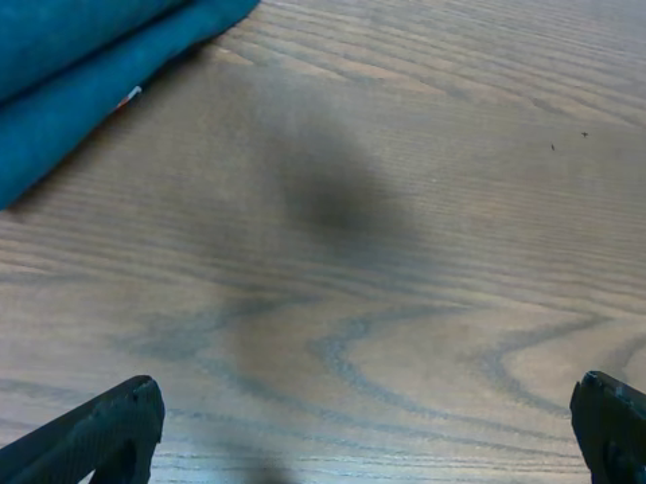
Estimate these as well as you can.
TCP vertical move in camera frame for the blue cloth at (3, 149) ... up
the blue cloth at (3, 149) along-axis offset from the gripper tips (inches) ... 6.1
